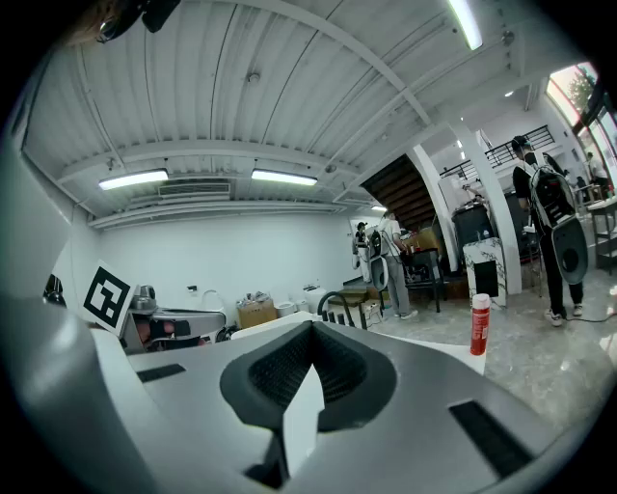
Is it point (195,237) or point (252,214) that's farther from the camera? point (252,214)
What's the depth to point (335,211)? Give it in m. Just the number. 6.36
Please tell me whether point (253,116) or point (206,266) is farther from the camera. point (206,266)
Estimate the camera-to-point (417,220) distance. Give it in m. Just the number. 5.28
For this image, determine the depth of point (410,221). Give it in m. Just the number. 5.59
